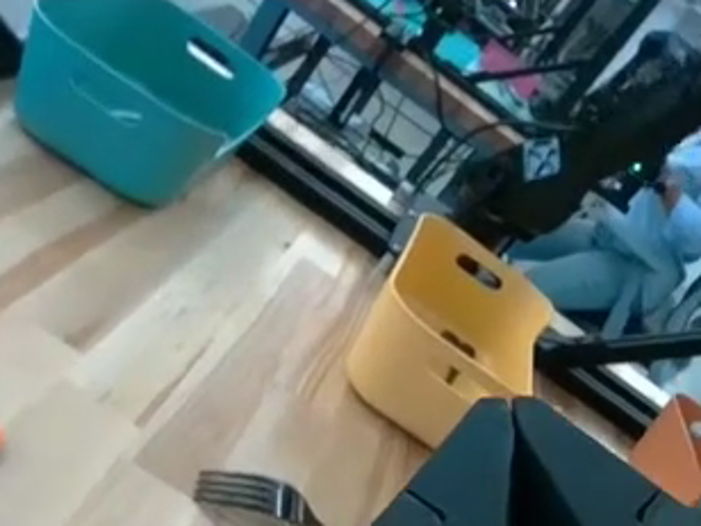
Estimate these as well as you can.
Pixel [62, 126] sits 0.51 m from the camera.
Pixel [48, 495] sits 0.32 m from the camera.
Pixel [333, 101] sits 3.18 m from the camera.
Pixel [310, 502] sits 0.40 m from the camera.
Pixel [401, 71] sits 1.71 m from the camera.
